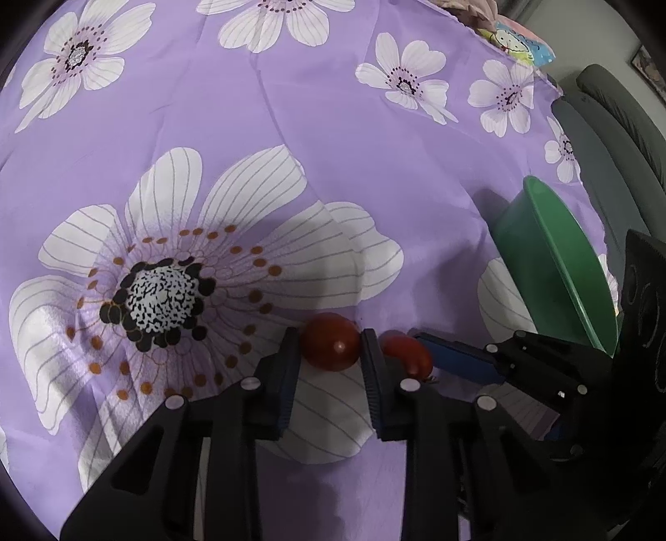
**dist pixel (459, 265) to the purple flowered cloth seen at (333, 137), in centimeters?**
About 15.6 cm apart.

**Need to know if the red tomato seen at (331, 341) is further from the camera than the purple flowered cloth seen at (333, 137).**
no

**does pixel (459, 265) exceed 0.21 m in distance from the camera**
no

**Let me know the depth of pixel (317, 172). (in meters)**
Around 0.179 m.

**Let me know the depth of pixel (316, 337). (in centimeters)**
Its depth is about 11.2 cm.

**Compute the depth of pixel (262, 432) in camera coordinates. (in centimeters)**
Estimated at 6.6 cm.

